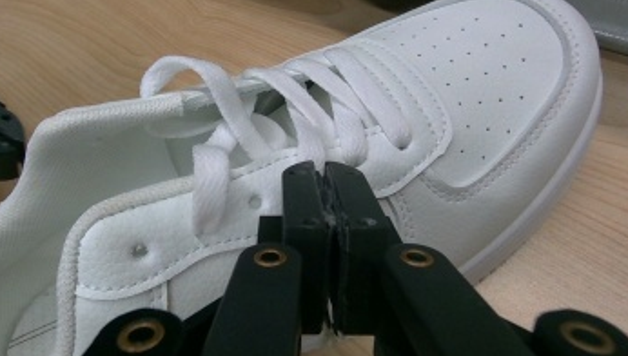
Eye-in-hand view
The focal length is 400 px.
For the surface at 460,187 and the surface at 333,29, whose distance to the camera is larger?
=> surface at 333,29
How much further from the camera does the surface at 198,0 appear to be than the surface at 472,91, in inches? Roughly is fine. Number only.
=> 6
How far into the scene is the surface at 480,260, counting from the camera, in inches? Roughly is fine. Number only.
=> 6
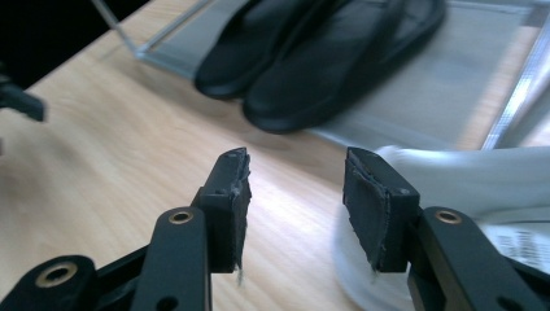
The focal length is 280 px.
For the surface at 126,185 and the surface at 127,84, whose distance to the camera is larger?
=> surface at 127,84
How much further from the camera does the surface at 210,30 appear to be than the surface at 506,143, in inches? Roughly is fine. Number only.
=> 8
How far into the scene is the surface at 139,51, counting from the camera, in inches? Roughly is fine. Number only.
=> 17
